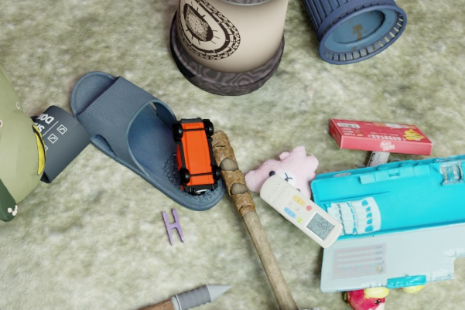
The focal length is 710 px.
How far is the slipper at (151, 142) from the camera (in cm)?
96.2
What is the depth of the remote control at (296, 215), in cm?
93.0
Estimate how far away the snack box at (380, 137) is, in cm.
102.9
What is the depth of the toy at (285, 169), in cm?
98.4
